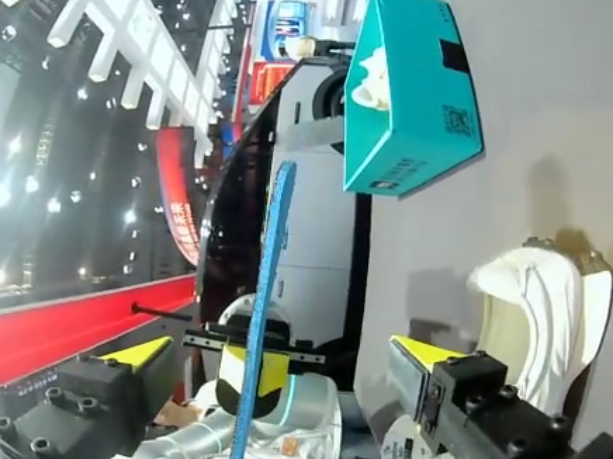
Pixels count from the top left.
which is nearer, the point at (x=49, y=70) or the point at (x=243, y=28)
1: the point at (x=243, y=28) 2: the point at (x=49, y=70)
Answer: 2: the point at (x=49, y=70)
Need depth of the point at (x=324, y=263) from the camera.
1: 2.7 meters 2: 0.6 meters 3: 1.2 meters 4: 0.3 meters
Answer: 1: 2.7 meters
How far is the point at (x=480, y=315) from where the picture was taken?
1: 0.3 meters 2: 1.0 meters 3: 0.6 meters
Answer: 1: 0.3 meters
